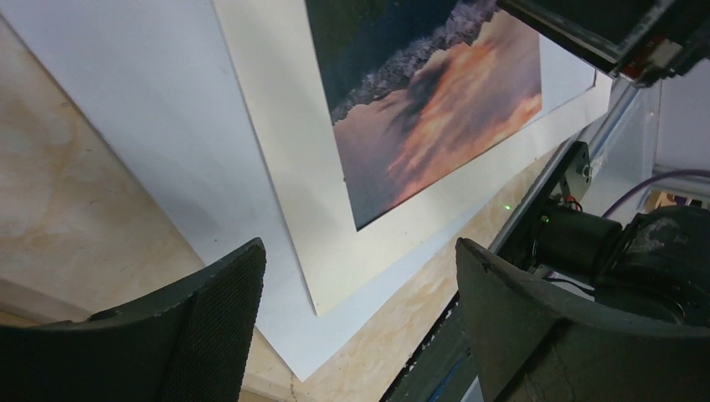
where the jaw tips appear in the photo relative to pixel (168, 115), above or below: Below.
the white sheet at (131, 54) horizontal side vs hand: Left.
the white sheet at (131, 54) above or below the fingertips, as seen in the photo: Above.
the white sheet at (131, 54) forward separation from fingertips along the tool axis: 3.3 cm.
